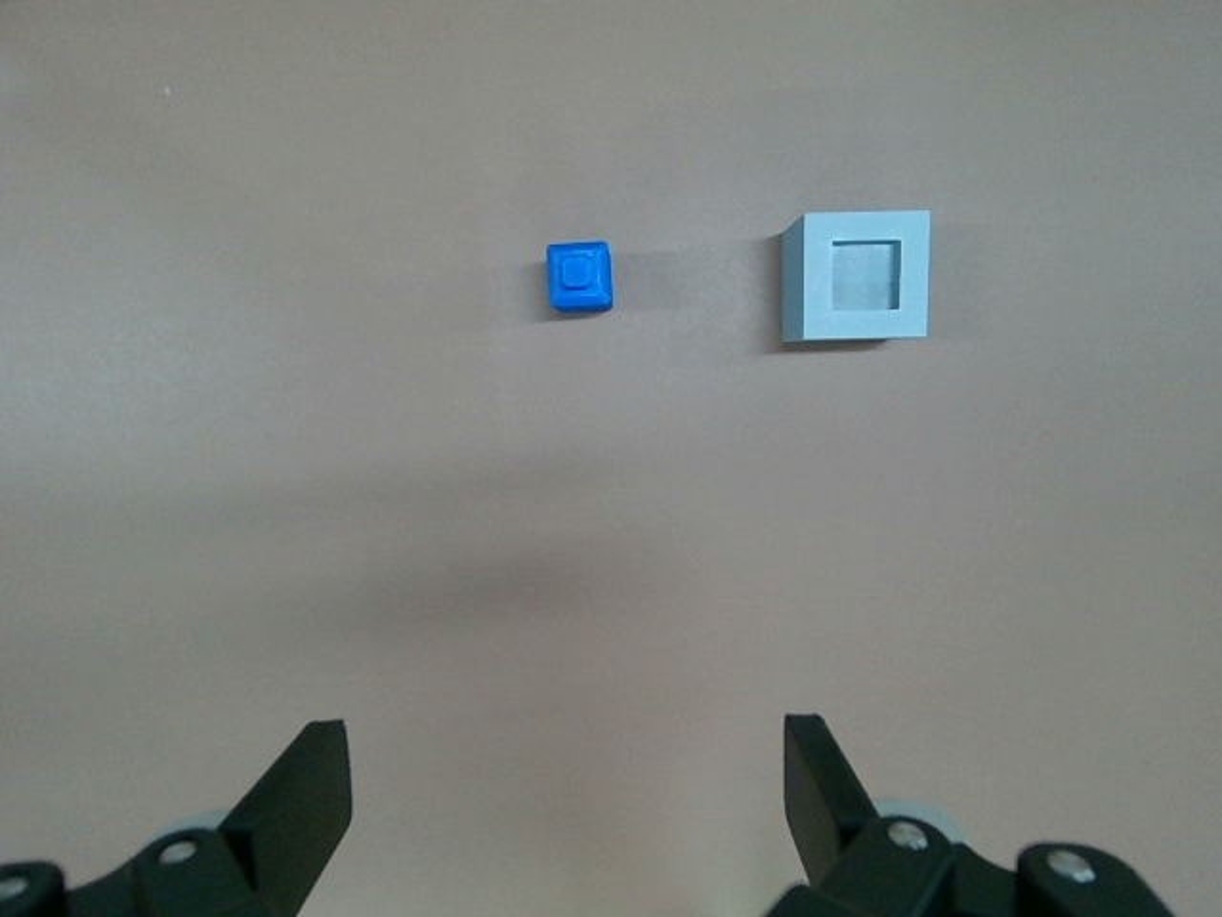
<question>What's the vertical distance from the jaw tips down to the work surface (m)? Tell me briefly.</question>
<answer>The tips are 0.480 m up.</answer>
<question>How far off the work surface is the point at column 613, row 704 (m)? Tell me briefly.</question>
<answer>It's 0.000 m up.</answer>
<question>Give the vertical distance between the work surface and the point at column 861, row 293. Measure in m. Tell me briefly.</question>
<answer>Its height is 0.071 m.</answer>
